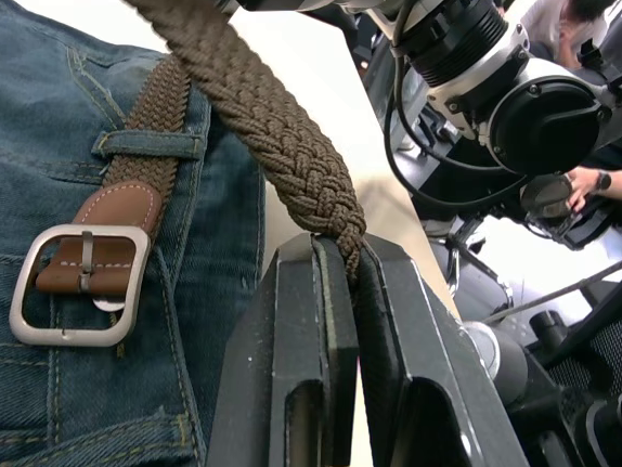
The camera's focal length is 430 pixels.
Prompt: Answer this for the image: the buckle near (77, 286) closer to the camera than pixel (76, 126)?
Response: yes

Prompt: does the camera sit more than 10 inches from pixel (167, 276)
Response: no

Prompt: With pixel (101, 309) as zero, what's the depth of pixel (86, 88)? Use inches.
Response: approx. 4.9 inches

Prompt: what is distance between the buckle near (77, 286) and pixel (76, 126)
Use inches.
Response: approx. 5.2 inches

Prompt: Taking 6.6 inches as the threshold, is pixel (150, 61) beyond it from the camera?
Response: yes

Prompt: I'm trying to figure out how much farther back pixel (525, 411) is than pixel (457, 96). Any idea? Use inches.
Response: approx. 2.0 inches

